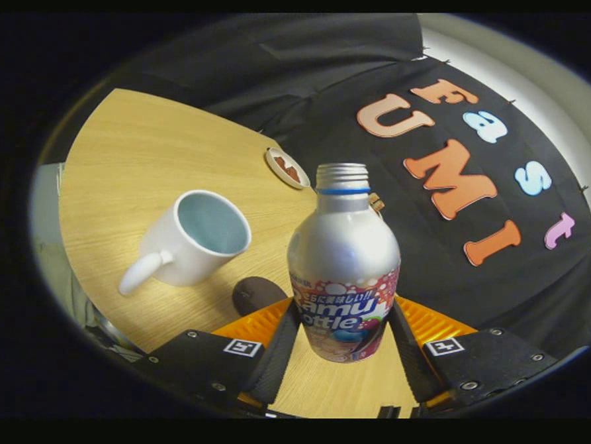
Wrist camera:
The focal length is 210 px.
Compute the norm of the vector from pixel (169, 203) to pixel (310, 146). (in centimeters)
Approximately 90.9 centimeters.
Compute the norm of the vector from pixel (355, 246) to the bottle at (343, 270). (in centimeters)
Approximately 1.5 centimeters.
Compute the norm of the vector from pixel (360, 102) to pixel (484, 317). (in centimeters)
Approximately 136.4 centimeters.
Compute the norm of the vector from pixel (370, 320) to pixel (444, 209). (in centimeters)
Approximately 81.4 centimeters.
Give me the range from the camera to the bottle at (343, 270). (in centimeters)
I'd say 10.1 centimeters.
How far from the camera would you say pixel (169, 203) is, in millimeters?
Roughly 245 millimeters.
